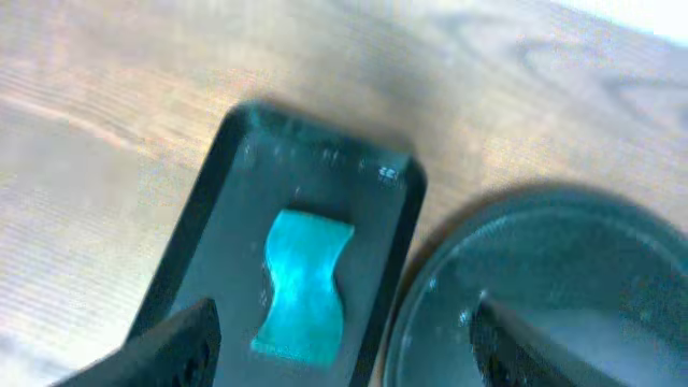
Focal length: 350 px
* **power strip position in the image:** Power strip not visible
* **the teal sponge near (306, 282) z distance from camera:** 0.289m
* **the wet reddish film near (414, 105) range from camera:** Not in frame
